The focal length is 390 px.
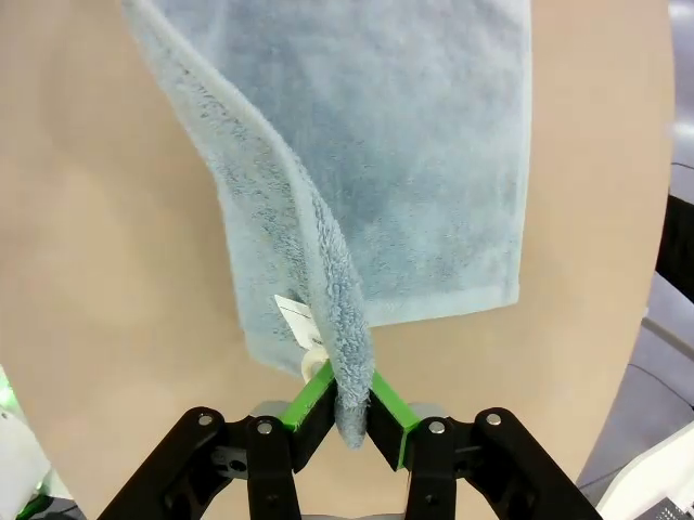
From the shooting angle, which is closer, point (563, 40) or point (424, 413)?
point (424, 413)

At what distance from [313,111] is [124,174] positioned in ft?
0.387

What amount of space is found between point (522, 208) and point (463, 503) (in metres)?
0.316

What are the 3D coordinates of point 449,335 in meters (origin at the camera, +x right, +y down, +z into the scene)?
(0.073, 0.049, 0.277)

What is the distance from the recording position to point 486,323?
11.05 inches

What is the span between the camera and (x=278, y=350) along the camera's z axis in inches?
9.88

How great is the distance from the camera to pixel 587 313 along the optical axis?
0.301m

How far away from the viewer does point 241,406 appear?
0.879 feet

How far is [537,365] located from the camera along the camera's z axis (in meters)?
0.308

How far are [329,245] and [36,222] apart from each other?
0.696 ft

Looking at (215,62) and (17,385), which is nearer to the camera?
(215,62)

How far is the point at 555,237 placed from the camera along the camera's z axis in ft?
0.880

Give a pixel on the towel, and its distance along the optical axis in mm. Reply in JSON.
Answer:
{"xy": [412, 163], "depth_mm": 230}

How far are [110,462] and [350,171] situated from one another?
310 millimetres

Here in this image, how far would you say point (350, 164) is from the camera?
0.224 metres

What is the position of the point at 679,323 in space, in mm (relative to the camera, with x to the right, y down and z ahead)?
(1872, 318, 1646)

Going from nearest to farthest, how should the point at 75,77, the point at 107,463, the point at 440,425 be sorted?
the point at 440,425 → the point at 75,77 → the point at 107,463

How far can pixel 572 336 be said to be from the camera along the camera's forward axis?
306 mm
